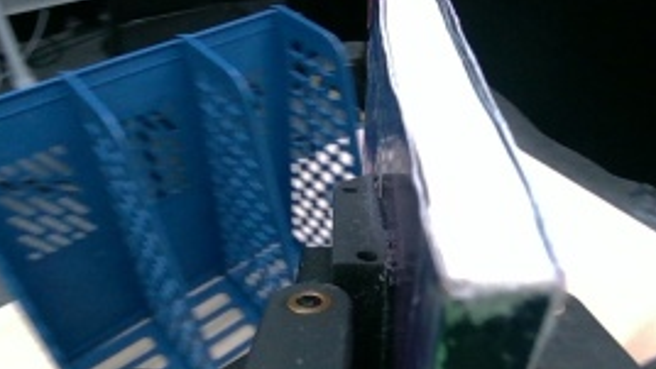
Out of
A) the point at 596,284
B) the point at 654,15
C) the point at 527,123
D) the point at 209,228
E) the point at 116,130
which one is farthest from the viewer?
the point at 527,123

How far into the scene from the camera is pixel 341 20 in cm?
207.9

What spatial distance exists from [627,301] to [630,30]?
1.02m

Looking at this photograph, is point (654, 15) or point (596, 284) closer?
point (596, 284)

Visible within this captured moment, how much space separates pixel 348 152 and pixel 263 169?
0.289 ft

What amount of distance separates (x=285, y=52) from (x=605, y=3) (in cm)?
120.5

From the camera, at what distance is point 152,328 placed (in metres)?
0.51

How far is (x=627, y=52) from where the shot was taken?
1.33 m

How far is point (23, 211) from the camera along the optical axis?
370 millimetres

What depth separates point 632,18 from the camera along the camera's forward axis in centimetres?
128.0

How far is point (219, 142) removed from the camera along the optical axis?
415 millimetres

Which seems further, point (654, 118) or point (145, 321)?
point (654, 118)

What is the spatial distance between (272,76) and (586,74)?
4.181 feet

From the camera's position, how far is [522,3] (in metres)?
1.51

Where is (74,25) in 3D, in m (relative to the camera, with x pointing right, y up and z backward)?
(-0.993, 0.624, -2.140)

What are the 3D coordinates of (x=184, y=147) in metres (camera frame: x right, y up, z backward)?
(-0.114, 0.029, -0.431)

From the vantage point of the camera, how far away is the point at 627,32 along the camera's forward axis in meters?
1.31

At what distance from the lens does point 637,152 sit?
142.7cm

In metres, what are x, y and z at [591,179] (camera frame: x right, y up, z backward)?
(0.770, 0.014, -1.516)

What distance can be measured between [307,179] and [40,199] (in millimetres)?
225

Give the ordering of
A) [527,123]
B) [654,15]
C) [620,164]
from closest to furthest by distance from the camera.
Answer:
[654,15]
[620,164]
[527,123]

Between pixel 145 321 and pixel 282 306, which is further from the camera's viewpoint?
pixel 145 321

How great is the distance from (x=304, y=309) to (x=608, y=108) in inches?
62.61
